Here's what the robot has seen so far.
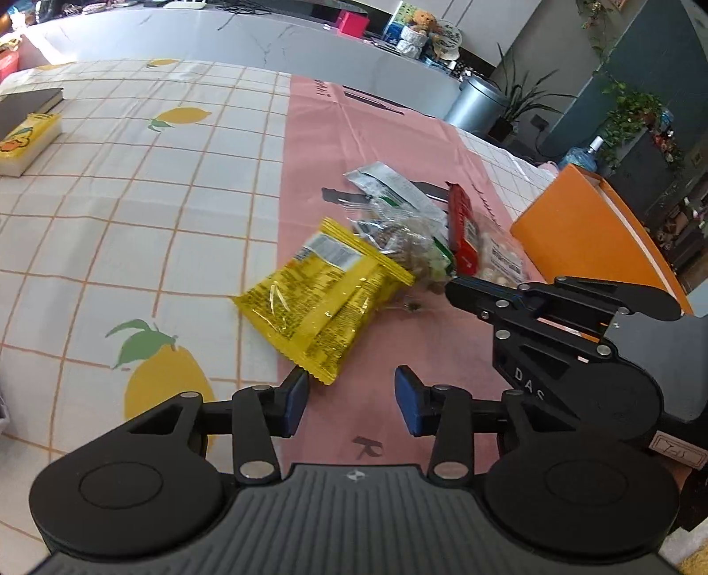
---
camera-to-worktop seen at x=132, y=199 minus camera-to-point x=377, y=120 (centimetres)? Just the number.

-20.8

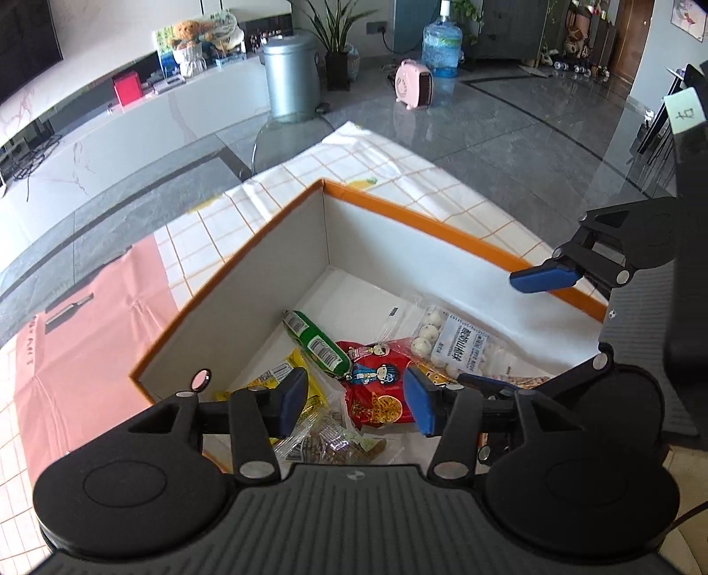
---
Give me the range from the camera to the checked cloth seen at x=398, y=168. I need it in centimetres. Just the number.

46.1

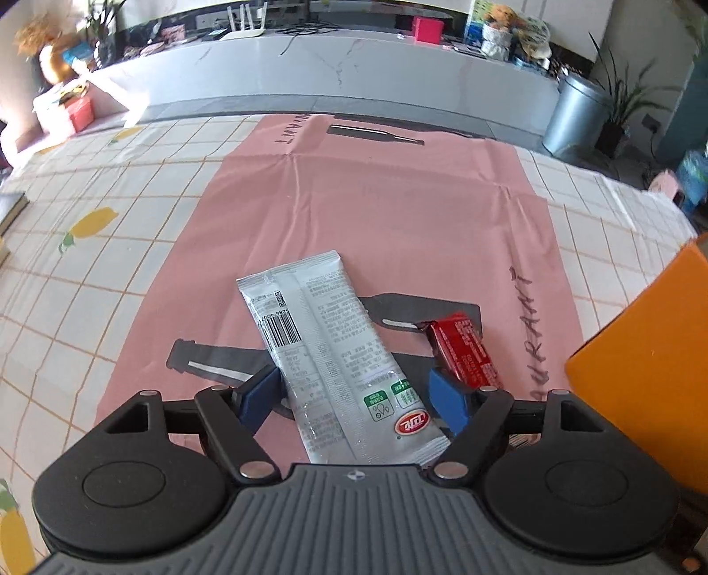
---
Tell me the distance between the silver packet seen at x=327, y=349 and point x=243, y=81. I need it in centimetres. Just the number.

160.1

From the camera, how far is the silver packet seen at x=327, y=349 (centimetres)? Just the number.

16.2

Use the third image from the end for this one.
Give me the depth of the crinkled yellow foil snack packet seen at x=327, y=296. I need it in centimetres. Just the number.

17.9

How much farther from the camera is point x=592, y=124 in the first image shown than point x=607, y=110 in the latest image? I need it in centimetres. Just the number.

94.1

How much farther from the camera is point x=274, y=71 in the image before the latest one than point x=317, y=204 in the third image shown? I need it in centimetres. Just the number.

95.4

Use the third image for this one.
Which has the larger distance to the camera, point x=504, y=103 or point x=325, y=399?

point x=504, y=103

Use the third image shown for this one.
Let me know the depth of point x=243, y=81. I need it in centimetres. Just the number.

126.3

